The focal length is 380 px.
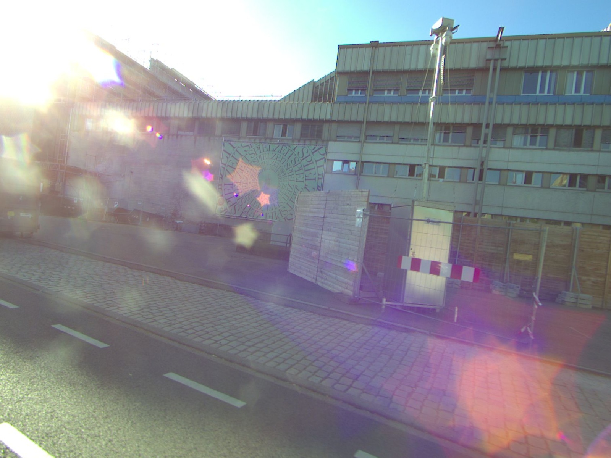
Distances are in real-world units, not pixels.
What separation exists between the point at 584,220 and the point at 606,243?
14.2m

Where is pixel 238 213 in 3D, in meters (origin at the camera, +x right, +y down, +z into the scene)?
(-5.81, -1.22, 32.11)

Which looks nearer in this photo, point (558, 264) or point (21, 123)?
point (558, 264)

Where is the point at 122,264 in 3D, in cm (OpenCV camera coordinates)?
(-504, 95, 1013)

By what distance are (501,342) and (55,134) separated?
46.1 m

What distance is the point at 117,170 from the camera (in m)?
36.5

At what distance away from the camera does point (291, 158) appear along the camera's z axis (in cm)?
3088

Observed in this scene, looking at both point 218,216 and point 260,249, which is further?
point 218,216

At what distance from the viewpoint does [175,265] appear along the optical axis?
10843 mm

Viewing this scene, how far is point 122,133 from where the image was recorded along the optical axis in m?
36.5

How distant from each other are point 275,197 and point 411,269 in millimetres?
24230

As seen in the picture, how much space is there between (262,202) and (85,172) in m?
20.2

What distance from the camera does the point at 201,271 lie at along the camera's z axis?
10085mm

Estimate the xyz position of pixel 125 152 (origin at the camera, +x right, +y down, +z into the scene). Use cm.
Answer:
(-1760, -716, 3632)

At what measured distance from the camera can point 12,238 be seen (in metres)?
12.5

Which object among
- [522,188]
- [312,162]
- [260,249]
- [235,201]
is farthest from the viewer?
[235,201]

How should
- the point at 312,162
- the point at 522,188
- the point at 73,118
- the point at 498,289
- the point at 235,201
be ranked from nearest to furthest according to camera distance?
the point at 498,289
the point at 522,188
the point at 312,162
the point at 235,201
the point at 73,118

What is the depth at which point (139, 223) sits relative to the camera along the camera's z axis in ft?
96.9

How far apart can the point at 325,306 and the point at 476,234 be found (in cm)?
854

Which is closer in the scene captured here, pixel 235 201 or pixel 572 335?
pixel 572 335

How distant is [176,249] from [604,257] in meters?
15.0

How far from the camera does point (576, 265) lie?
13070 mm

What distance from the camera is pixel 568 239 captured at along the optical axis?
13.2m
